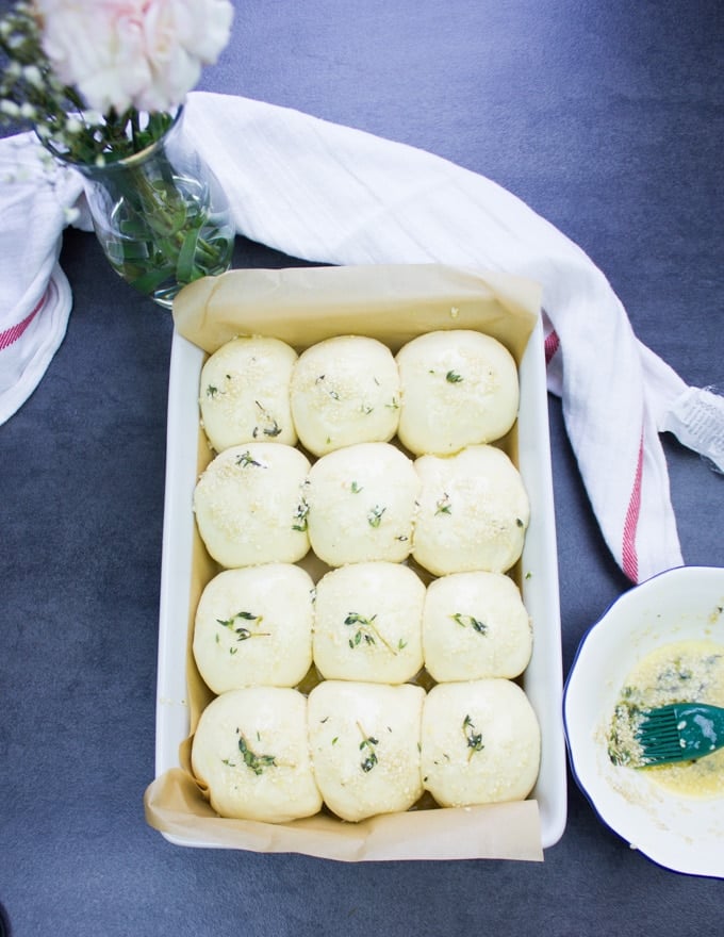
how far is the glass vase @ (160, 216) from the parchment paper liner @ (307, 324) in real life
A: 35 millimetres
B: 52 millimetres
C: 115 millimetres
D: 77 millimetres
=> C
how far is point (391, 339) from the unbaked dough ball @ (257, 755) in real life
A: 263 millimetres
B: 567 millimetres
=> A
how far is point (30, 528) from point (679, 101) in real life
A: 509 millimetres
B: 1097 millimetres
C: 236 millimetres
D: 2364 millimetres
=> A
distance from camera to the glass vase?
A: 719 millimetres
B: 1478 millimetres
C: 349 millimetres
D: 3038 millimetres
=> A
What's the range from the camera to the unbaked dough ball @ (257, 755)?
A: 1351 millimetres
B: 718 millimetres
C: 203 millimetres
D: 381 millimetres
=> B
